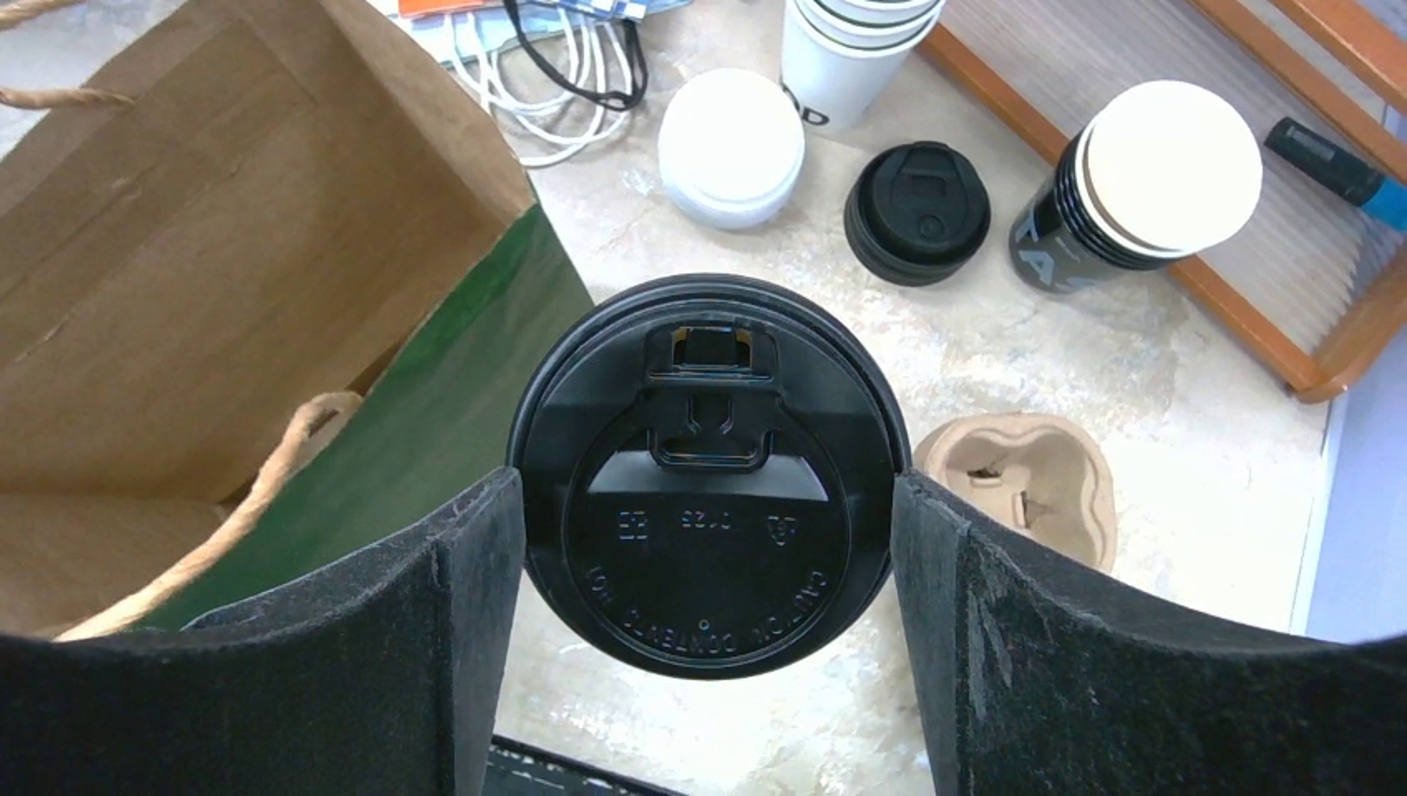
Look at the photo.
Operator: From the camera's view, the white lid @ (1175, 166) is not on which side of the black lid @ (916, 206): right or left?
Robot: Left
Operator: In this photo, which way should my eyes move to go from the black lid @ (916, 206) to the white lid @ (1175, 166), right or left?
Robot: Right
